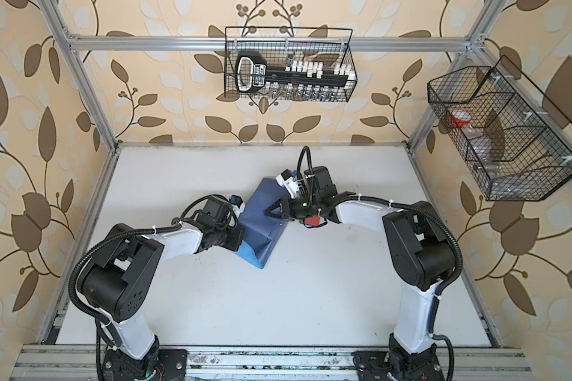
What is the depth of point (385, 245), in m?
0.57
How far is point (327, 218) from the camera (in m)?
0.76
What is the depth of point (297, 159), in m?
0.89
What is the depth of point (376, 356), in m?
0.76
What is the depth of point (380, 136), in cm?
123.8
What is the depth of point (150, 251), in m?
0.49
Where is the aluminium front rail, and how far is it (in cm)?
(299, 363), 76.2 cm
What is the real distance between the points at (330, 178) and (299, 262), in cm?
27.1
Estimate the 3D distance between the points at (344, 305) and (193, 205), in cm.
49.8
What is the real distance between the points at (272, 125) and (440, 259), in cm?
77.4
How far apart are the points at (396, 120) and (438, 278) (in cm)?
78.0
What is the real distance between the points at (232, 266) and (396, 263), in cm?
49.4
